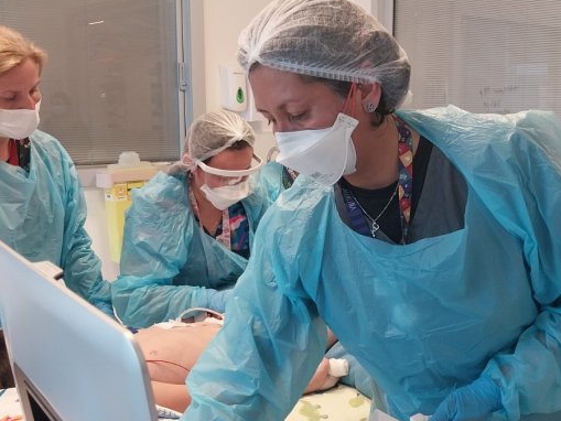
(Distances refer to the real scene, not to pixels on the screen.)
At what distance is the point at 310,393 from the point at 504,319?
2.87 ft

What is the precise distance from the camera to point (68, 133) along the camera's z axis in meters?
3.24

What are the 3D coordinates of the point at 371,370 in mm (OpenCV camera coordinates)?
(156, 273, 1239)

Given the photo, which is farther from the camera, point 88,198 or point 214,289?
point 88,198

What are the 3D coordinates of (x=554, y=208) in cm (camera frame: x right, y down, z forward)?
(40, 0, 107)

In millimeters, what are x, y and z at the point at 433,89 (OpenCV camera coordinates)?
(751, -590, 3605)

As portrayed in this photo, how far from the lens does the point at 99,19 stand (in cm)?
327

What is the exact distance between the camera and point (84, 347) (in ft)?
1.68

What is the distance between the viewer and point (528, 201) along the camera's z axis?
3.54 ft

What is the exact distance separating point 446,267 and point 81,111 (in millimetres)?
2493

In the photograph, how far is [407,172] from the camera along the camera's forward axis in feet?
3.81

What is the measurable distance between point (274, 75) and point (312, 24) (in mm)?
96

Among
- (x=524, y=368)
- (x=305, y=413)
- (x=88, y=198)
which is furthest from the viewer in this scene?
(x=88, y=198)

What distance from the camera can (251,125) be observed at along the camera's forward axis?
12.1 feet

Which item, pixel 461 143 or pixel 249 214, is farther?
pixel 249 214

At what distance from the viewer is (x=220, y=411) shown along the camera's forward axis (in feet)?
3.69

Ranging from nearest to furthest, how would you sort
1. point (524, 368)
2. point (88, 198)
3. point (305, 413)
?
point (524, 368) → point (305, 413) → point (88, 198)

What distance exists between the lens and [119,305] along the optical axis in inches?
92.1

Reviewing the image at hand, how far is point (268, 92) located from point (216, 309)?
48.0 inches

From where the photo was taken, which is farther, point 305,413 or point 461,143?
point 305,413

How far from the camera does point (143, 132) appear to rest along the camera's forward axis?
3.48 meters

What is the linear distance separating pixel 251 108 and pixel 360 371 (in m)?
1.94

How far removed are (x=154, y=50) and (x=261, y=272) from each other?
8.09 feet
